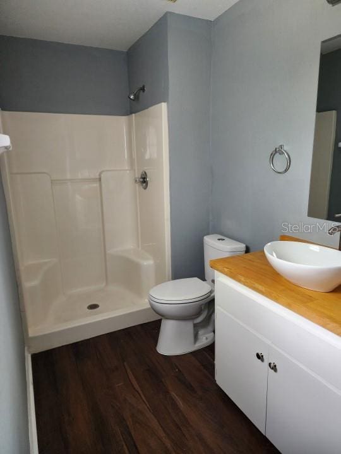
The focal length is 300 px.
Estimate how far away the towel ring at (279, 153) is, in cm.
179.8
